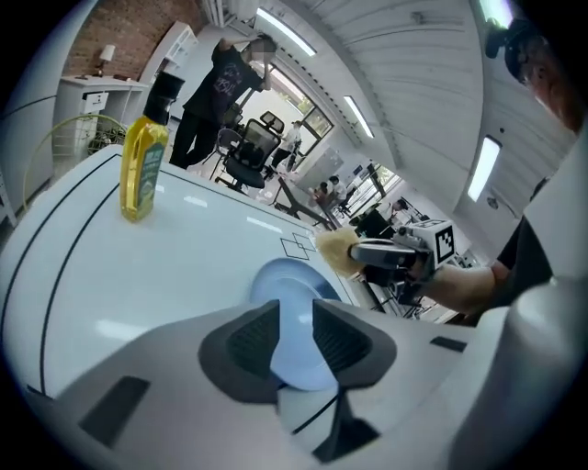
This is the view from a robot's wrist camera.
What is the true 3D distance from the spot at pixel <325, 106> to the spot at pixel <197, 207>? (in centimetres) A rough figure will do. 496 cm
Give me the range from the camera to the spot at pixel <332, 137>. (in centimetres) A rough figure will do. 384 cm
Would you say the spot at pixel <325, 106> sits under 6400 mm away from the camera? yes
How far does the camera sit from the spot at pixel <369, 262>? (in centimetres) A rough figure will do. 20 cm
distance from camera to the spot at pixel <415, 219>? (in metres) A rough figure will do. 2.61 m
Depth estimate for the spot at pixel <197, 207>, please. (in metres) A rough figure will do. 0.27 m
